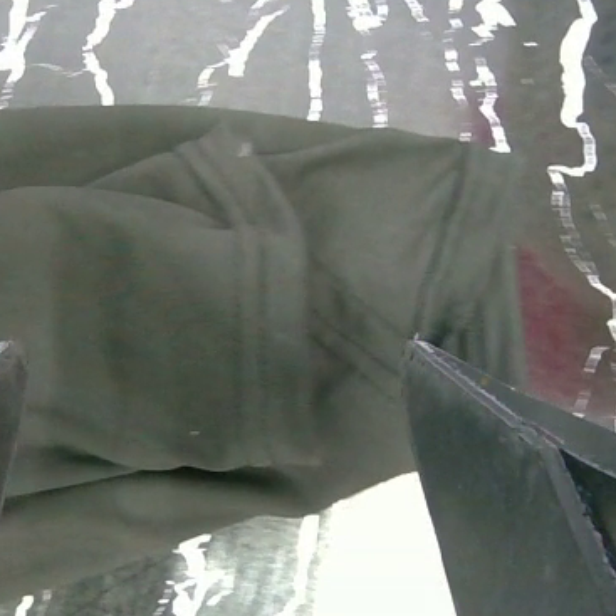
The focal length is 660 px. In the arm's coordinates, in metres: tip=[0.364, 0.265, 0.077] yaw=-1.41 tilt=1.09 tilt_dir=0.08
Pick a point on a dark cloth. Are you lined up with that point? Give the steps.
Dark cloth: at (212, 282)
Spot straight below the gripper: (187, 373)
Error right in the image ≈ 0.007 m
Error up in the image ≈ 0.027 m
Image right, in the arm's axes = (cos(yaw), sin(yaw)) = (cos(-1.41), sin(-1.41)) = (0.160, -0.987)
Image up, in the arm's axes = (-sin(yaw), cos(yaw)) = (0.987, 0.160)
Move = error right · image right + error up · image up = 0.007 · (0.160, -0.987) + 0.027 · (0.987, 0.160) = (0.028, -0.003) m
Target = tip + move = (0.364, 0.265) + (0.028, -0.003) = (0.392, 0.262) m
Distance to move = √(0.028² + (-0.003)²) = 0.028 m
Lined up (within 0.02 m)? 0.028 ≥ 0.02, so no
